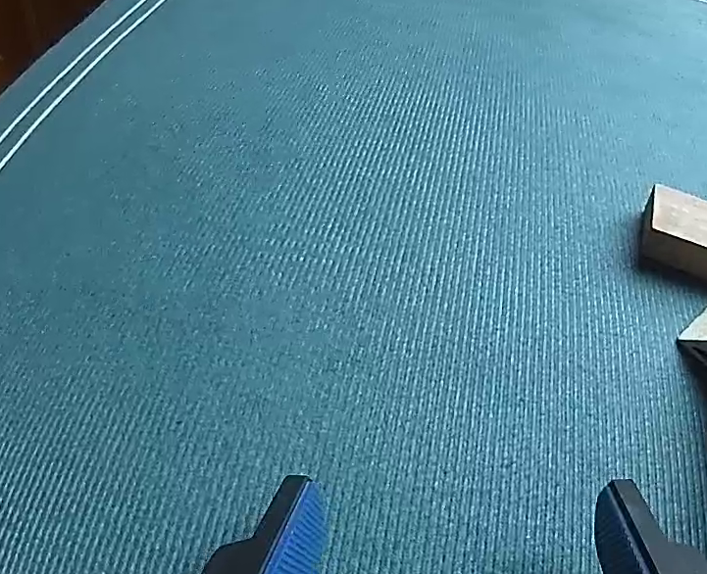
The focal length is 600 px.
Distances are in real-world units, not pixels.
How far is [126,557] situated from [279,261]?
0.098 metres

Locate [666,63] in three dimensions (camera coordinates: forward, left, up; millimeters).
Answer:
(295, -173, 133)

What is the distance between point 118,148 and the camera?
0.748 ft

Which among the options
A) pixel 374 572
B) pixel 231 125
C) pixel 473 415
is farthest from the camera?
pixel 231 125

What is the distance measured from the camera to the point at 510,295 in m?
0.175

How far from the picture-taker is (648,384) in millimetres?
152

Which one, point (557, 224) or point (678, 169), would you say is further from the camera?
point (678, 169)

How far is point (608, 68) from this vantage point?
28.3 centimetres

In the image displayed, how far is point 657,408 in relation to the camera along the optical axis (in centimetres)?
14.6

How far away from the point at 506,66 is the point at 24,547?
27.6cm

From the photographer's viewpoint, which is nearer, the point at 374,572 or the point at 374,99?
the point at 374,572

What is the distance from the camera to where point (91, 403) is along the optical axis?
150mm

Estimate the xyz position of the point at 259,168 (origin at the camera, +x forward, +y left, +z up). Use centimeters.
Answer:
(21.6, 3.5, 4.3)

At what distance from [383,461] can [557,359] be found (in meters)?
0.057

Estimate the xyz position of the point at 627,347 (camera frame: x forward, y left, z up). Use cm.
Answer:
(16.1, -7.9, -1.7)

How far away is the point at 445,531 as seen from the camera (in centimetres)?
12.7

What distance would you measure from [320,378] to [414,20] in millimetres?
234

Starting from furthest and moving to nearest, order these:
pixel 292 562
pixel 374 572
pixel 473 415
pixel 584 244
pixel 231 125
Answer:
1. pixel 231 125
2. pixel 584 244
3. pixel 473 415
4. pixel 374 572
5. pixel 292 562

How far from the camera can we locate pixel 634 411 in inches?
5.75

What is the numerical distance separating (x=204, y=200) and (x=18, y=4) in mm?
943

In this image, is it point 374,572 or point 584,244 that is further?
point 584,244

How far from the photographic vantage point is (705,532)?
0.122m

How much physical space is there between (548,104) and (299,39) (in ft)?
0.425
